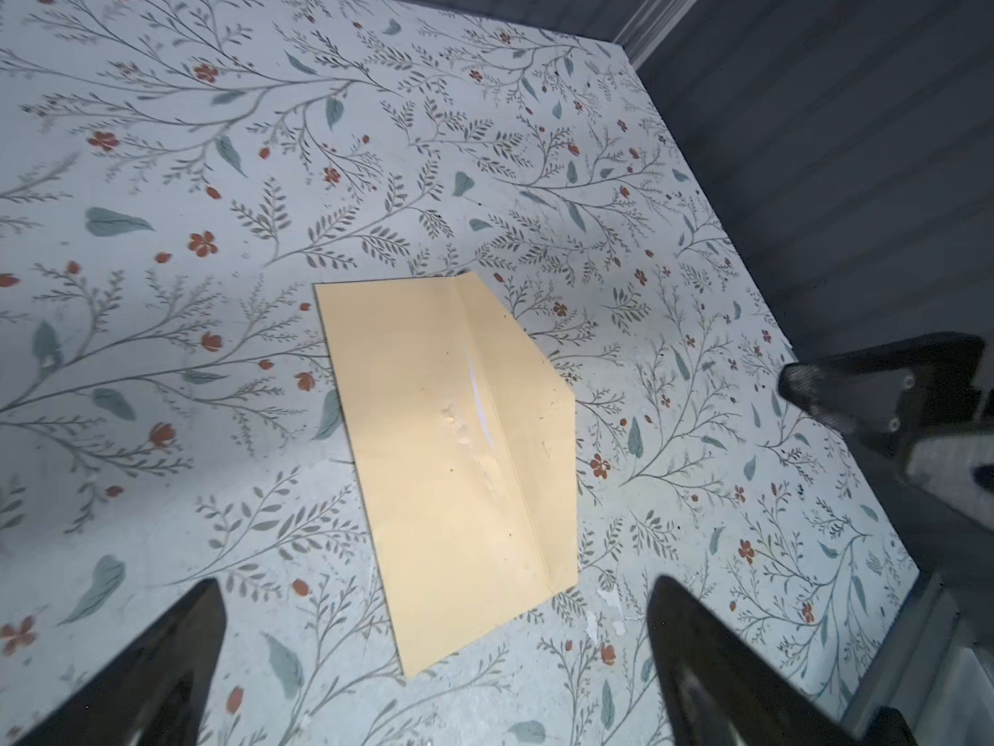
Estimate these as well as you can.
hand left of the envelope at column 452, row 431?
yes
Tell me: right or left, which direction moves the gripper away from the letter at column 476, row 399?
left
